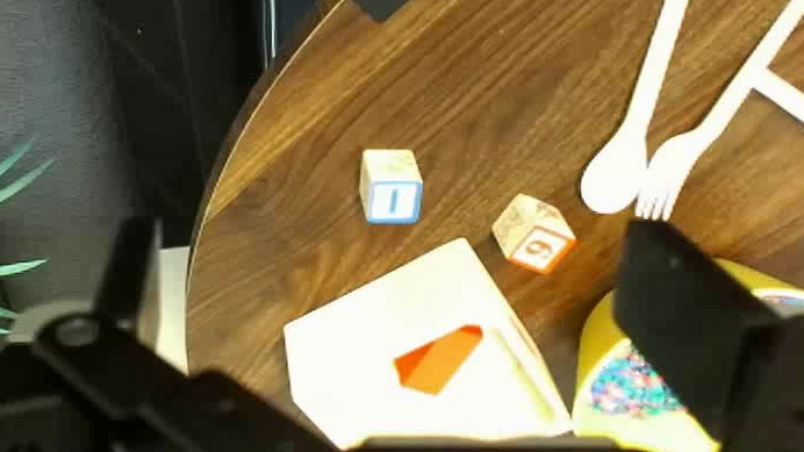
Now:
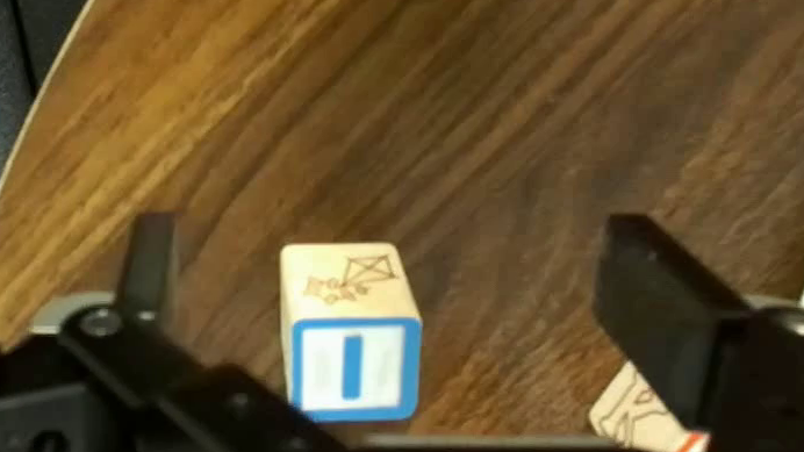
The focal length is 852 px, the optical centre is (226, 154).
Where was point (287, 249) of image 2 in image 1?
[366, 151]
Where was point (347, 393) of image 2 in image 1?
[391, 211]
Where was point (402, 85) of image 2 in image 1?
[420, 86]
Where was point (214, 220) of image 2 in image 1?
[335, 138]
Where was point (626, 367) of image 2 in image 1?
[509, 205]
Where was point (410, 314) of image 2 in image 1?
[419, 180]
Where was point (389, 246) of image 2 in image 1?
[410, 152]
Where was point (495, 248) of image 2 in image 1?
[454, 152]
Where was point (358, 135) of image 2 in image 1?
[400, 105]
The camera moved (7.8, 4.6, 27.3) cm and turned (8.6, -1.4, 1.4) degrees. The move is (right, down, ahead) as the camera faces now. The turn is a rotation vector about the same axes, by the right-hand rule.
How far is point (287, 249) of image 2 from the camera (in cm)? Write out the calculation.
In image 1: (366, 151)
Lens distortion: small
With the camera's turn undone = (366, 151) rotated by (-8.6, 1.4, -1.4) degrees = (391, 276)
Shift in x = 391 - 287 = 104 px
Pixels from centre = 391 - 226 = 165 px
Depth = (focal length * move right - pixels from centre * move ahead) / shift = (852 * 7.8 - 165 * 27.3) / 104 = (6645.6 - 4504.5) / 104 = 2141.1 / 104 = 20.6 cm
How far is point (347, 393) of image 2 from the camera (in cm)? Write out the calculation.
In image 1: (391, 211)
Lens distortion: small
With the camera's turn undone = (391, 211) rotated by (-8.6, 1.4, -1.4) degrees = (419, 338)
Shift in x = 419 - 347 = 72 px
Pixels from centre = 419 - 226 = 193 px
Depth = (focal length * move right - pixels from centre * move ahead) / shift = (852 * 7.8 - 193 * 27.3) / 72 = (6645.6 - 5268.9) / 72 = 1376.7 / 72 = 19.1 cm
